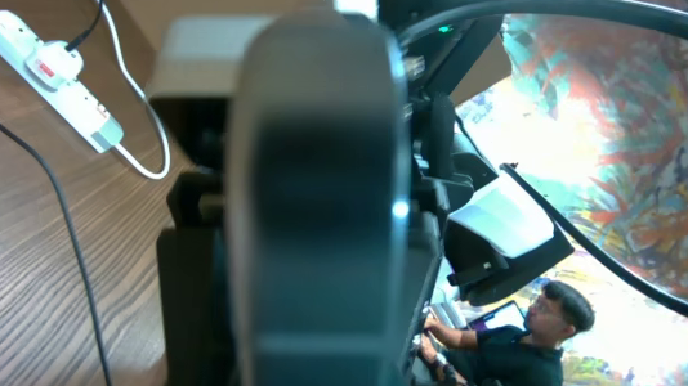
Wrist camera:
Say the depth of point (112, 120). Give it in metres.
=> I'd estimate 0.589 metres.
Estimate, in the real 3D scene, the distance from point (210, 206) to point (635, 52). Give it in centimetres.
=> approx 289.8 centimetres
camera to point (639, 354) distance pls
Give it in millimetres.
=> Roughly 2812 millimetres from the viewpoint.
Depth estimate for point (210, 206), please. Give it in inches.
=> About 5.8 inches.
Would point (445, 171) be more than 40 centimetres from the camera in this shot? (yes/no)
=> No
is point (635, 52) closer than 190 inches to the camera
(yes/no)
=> Yes
